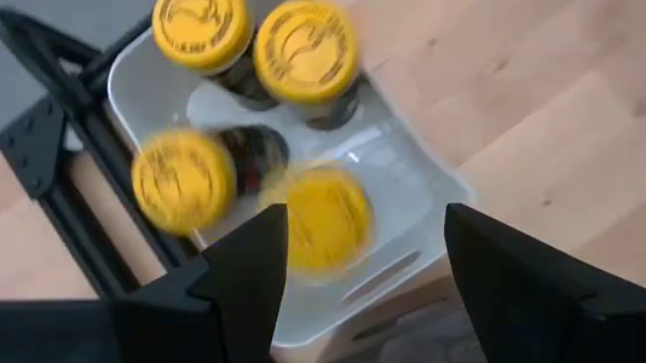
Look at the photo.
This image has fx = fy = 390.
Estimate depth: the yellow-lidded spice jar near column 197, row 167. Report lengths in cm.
~17.8 cm.
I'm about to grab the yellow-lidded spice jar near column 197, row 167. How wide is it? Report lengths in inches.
~1.7 in.
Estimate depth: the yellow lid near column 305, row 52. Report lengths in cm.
~17.9 cm.
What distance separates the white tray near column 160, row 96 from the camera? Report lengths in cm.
~27.1 cm.
